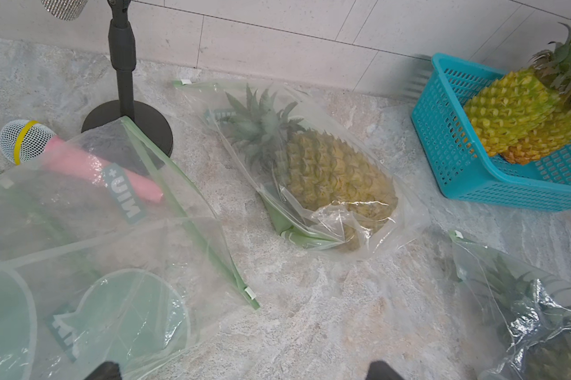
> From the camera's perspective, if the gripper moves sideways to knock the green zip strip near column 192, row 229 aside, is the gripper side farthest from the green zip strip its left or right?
Right
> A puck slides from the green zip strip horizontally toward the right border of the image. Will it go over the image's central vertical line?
Yes
